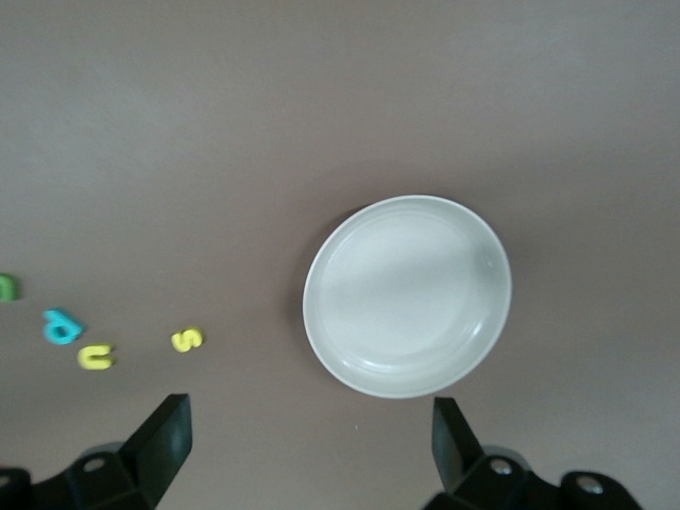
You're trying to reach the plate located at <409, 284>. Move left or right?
Right.

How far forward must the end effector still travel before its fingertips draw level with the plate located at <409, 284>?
23.6 centimetres.

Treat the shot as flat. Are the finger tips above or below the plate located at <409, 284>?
Below.

